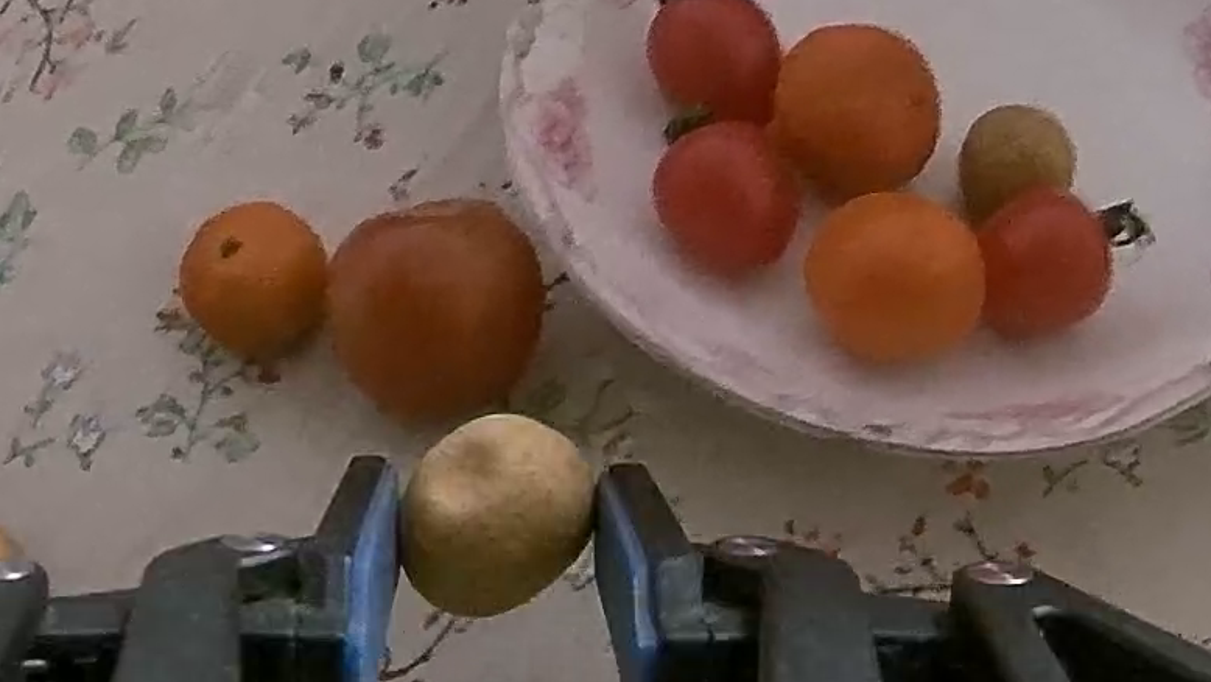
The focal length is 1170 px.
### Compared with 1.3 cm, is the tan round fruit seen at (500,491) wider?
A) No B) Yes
B) Yes

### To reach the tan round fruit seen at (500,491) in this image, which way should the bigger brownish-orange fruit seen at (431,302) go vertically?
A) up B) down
B) down

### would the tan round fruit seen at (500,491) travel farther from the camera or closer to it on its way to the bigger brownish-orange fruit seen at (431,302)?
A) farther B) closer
A) farther

